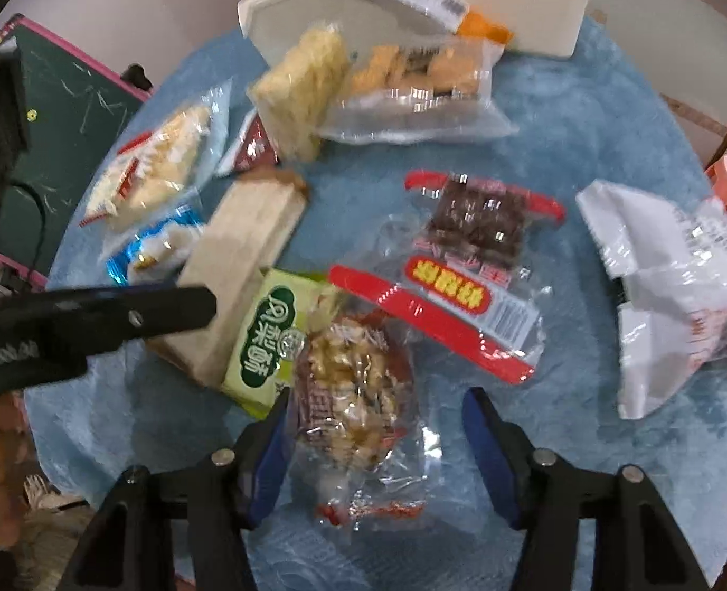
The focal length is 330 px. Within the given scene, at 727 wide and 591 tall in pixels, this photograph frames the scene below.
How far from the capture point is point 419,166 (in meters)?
0.168

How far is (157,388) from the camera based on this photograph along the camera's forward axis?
15.9cm

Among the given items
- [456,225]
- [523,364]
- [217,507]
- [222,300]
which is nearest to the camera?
[217,507]

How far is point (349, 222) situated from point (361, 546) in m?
0.154

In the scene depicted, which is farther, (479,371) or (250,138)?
(250,138)

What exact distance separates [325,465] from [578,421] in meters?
0.101

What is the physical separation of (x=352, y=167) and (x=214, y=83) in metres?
0.284

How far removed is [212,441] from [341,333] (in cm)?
9.6

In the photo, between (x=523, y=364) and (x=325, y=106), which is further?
(x=325, y=106)

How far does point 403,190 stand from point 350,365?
10.0 centimetres

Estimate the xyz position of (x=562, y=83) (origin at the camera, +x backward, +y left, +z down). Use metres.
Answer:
(-0.175, -0.151, -0.169)

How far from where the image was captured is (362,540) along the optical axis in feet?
0.349

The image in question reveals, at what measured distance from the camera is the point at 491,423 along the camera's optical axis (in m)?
0.086

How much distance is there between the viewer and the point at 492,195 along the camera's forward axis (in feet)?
0.422

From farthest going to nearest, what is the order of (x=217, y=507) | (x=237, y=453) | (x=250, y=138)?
(x=250, y=138) → (x=237, y=453) → (x=217, y=507)

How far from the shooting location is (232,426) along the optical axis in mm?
140

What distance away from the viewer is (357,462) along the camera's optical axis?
10.1cm

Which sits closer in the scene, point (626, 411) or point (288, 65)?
point (626, 411)

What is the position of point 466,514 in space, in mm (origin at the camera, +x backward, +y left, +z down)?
(-102, -40, 86)

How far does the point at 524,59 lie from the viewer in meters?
0.194

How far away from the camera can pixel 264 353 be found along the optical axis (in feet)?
0.432

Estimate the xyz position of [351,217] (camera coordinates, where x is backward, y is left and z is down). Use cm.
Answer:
(-16.5, 0.6, -4.0)

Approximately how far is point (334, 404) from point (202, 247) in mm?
128
